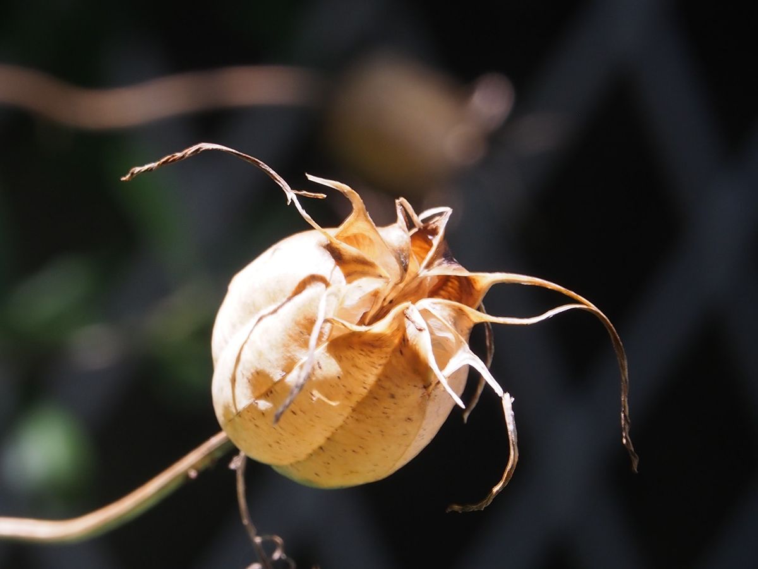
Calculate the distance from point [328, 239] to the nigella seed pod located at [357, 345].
1.1 cm
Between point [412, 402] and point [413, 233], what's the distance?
1.7 cm
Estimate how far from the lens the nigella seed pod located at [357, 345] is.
14.0 cm
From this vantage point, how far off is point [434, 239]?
14.6 cm
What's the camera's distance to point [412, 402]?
14.3 cm
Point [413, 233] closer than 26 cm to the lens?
Yes
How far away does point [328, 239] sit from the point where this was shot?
14.3 cm
